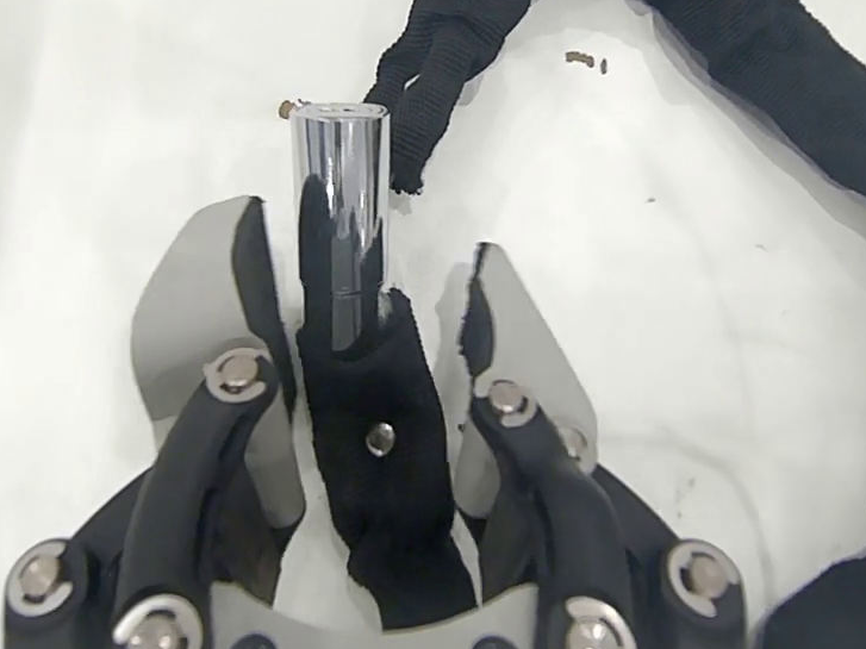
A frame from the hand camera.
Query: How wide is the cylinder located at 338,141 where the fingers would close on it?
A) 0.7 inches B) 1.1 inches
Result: A
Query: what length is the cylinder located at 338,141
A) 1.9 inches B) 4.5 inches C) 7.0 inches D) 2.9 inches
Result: A
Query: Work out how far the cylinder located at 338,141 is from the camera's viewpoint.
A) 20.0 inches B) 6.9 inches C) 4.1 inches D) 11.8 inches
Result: C
